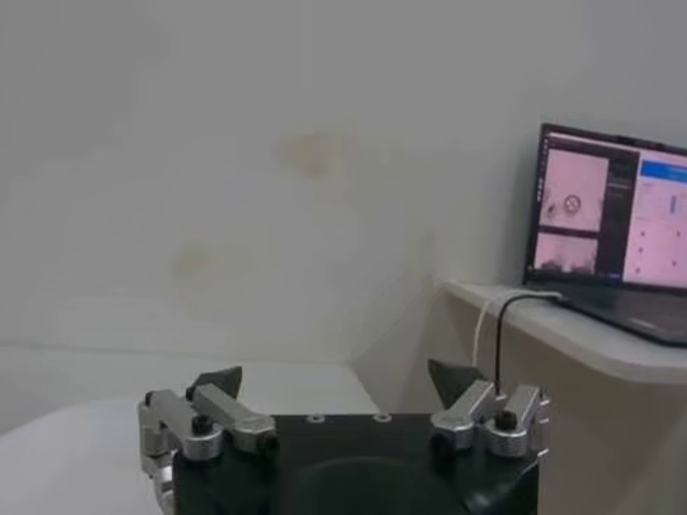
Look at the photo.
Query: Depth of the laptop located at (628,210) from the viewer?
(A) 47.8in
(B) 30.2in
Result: B
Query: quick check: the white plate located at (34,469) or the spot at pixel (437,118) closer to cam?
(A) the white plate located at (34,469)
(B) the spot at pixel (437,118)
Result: A
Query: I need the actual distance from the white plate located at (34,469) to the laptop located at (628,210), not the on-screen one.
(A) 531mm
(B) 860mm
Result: B
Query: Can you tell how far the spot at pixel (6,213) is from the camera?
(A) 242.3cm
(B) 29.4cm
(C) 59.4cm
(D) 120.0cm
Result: C
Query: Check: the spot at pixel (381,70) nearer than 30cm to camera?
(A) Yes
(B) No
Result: B
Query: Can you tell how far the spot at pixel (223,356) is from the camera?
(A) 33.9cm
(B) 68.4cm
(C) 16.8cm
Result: B
